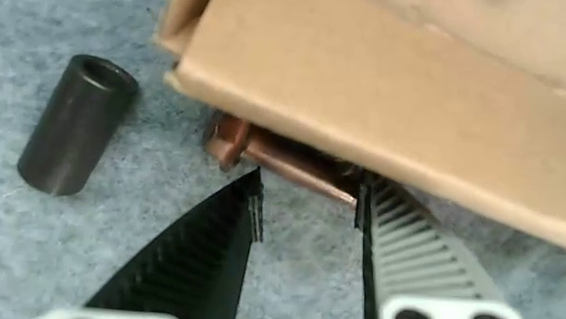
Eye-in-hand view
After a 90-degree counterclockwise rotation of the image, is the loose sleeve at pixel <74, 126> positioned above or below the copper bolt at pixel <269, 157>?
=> below
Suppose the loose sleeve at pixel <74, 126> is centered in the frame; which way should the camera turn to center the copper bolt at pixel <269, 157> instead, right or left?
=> right
